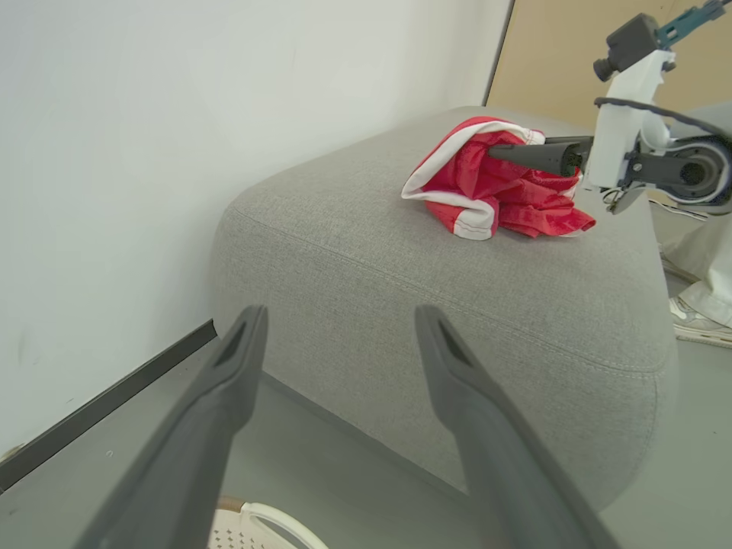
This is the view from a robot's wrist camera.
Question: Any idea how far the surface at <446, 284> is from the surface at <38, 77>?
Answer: 0.445m.

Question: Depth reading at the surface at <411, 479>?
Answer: 0.551m.

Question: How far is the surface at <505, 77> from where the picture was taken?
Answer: 1.641m.

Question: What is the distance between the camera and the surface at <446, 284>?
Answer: 0.374m.

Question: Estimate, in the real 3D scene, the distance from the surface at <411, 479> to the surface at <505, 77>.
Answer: 1.695m.

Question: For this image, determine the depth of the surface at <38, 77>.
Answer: 0.327m.

